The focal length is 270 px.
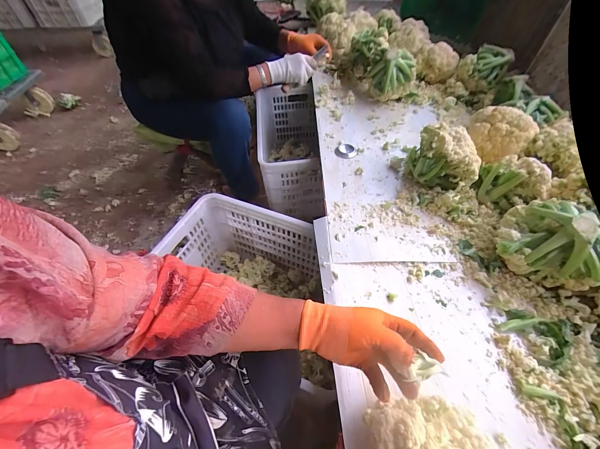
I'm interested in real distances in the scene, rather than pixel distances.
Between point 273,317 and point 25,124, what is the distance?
201.0cm

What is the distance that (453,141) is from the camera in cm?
60.4

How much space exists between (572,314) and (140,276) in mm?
689

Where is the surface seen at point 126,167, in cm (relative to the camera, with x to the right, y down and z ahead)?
(-80.4, -26.2, 126.6)

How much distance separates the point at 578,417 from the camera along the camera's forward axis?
15.76 inches

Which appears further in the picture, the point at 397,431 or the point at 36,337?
the point at 397,431

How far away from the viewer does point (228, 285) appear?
0.339m

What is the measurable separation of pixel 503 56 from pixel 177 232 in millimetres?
1128

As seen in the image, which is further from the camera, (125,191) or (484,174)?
(125,191)

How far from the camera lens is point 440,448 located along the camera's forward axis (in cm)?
31.4

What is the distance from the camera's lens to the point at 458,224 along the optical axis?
0.627 m

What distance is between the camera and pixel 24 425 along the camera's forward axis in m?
0.153

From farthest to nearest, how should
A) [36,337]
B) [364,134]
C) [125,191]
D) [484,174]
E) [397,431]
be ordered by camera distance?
[125,191] → [364,134] → [484,174] → [397,431] → [36,337]

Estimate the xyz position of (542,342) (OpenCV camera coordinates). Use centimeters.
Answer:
(41.0, 19.9, 46.0)

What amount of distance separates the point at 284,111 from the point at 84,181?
949mm

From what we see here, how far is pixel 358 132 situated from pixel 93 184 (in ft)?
3.805

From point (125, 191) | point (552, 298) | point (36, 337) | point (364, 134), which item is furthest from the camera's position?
point (125, 191)

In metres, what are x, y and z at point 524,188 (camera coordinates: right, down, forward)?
(0.495, -0.080, 0.601)

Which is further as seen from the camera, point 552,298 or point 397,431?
point 552,298

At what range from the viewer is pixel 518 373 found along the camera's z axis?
43.5cm

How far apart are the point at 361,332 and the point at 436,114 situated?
0.871 meters

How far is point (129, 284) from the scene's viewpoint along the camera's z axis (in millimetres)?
265

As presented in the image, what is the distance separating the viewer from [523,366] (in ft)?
1.435
